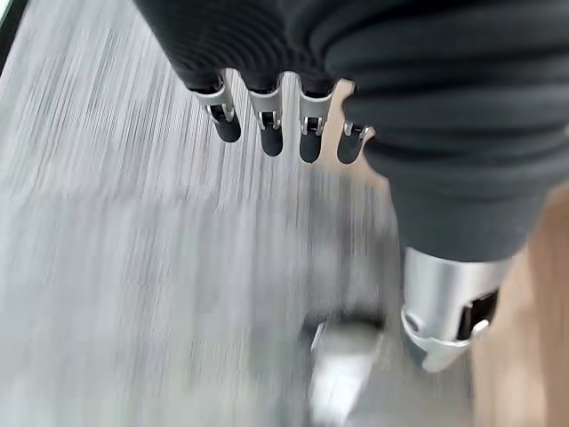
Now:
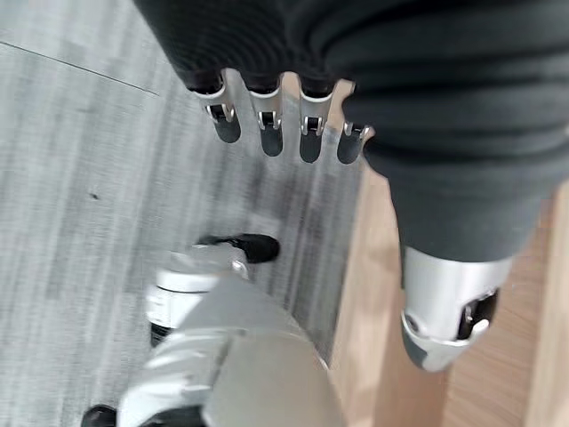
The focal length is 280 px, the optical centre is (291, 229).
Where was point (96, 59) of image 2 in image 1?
[199, 201]
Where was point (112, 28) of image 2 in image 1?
[207, 174]
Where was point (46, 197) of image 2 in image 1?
[171, 326]
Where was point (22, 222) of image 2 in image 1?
[155, 352]
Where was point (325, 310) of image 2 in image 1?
[455, 407]
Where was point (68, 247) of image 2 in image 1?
[191, 370]
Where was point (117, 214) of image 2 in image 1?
[228, 330]
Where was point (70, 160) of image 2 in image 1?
[187, 289]
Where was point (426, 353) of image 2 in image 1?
on the gripper
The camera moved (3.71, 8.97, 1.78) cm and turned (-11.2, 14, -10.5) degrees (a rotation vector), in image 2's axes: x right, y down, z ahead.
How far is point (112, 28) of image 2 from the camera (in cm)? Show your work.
Same point in image 1: (207, 174)
Lens distortion: small
With the camera's turn undone = (207, 174) rotated by (11.2, -14, 10.5) degrees = (135, 79)
Shift in y = 79 - 28 = 51 px
Pixels from centre = 79 - 229 = -150 px
Depth = (focal length × move down - pixels from centre × move ahead) / shift = (280 × 8.97 - (-150) × 1.78) / 51 = (2511.6 - (-267)) / 51 = 2778.6 / 51 = 54.5 cm
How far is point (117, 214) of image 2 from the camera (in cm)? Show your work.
Same point in image 1: (228, 330)
Lens distortion: small
With the camera's turn undone = (228, 330) rotated by (11.2, -14, 10.5) degrees = (142, 258)
Shift in y = 258 - 214 = 44 px
Pixels from centre = 258 - 229 = 29 px
Depth = (focal length × move down - pixels from centre × move ahead) / shift = (280 × 8.97 - 29 × 1.78) / 44 = (2511.6 - 51.62) / 44 = 2459.98 / 44 = 55.9 cm
